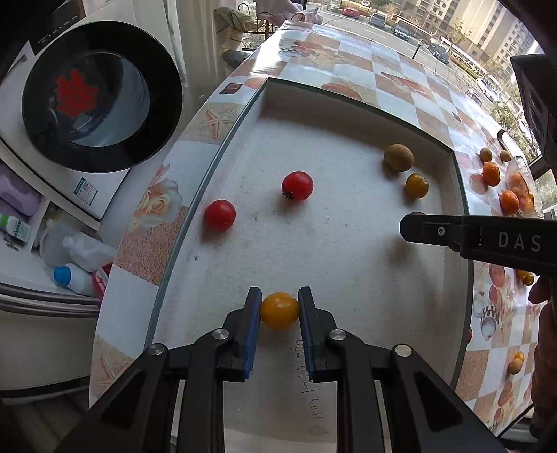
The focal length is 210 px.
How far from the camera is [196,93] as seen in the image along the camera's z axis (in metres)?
0.906

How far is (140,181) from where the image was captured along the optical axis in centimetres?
74.2

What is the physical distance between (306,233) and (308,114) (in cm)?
12.8

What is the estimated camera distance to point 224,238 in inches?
5.70

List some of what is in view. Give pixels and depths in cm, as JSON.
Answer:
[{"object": "amber tomato", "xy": [416, 185], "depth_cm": 15.6}, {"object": "yellow-orange cherry tomato", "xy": [279, 310], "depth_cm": 11.0}, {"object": "tan round fruit", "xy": [399, 158], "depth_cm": 16.1}, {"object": "white tray", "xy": [348, 265], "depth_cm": 14.5}]

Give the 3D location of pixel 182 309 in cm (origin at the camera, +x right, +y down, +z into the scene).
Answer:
(-6.5, 4.7, 12.5)

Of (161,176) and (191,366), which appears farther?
(161,176)

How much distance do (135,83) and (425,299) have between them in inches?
26.47

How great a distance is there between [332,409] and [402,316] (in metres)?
0.087

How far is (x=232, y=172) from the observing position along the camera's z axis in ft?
0.536

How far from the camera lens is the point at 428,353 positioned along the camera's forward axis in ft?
0.422

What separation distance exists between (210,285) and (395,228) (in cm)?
14.8

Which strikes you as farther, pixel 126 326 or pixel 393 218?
pixel 393 218

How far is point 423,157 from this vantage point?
18.3 cm

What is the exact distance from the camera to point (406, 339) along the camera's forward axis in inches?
5.16

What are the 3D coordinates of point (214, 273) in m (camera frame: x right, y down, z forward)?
(-0.044, 0.023, 0.137)

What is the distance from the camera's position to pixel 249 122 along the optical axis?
162 millimetres

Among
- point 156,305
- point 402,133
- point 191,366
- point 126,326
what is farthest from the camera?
point 402,133
